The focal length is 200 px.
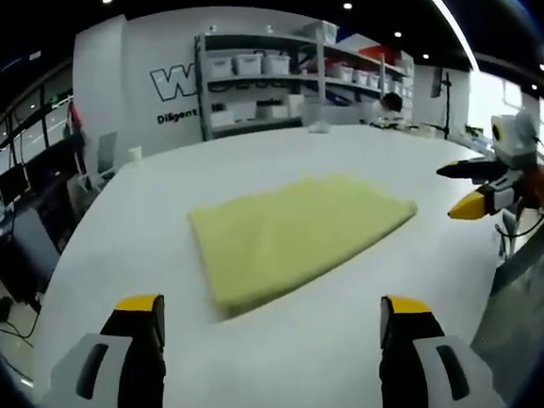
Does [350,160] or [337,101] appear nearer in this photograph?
[350,160]

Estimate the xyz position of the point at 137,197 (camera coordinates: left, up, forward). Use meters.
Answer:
(0.357, 0.020, 0.444)

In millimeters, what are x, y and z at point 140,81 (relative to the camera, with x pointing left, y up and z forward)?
(1657, 1554, 1753)

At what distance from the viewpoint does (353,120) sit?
4.939 ft

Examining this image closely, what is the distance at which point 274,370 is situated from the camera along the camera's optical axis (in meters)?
0.123

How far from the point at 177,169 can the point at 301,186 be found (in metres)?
0.435

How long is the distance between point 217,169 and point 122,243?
13.85 inches

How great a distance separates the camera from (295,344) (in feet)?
0.473

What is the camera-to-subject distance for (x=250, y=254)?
236 millimetres

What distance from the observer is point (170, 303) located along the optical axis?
0.183 m

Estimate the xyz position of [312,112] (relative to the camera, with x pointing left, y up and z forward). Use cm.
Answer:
(-42.9, 97.6, 194.8)

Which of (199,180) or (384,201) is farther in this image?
(199,180)

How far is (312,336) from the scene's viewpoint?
0.490 feet

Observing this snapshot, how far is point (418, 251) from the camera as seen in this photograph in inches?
8.81

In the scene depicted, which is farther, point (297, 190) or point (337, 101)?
point (337, 101)

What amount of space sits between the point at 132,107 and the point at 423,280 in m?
2.874

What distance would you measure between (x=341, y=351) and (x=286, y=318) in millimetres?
64

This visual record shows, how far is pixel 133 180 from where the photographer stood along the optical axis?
572 mm

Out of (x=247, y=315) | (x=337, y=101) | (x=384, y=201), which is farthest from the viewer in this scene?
(x=337, y=101)

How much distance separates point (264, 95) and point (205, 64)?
1196mm

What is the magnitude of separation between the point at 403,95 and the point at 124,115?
5.130 meters

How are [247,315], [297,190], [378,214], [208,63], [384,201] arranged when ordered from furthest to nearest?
[208,63], [297,190], [384,201], [378,214], [247,315]

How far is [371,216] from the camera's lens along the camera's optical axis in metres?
0.295
